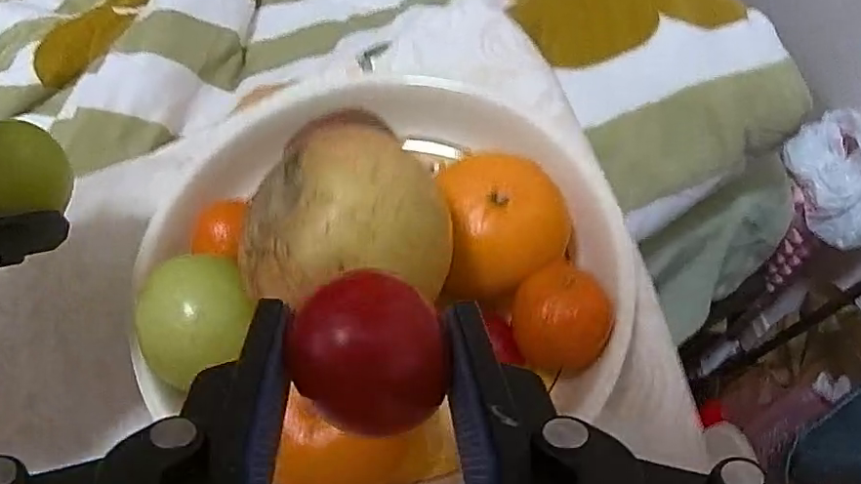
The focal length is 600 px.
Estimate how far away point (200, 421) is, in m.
0.08
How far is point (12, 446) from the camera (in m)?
0.23
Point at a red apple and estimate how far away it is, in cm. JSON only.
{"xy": [367, 350], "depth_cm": 10.2}
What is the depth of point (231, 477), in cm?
7.0
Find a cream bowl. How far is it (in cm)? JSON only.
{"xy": [616, 256], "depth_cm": 21.0}
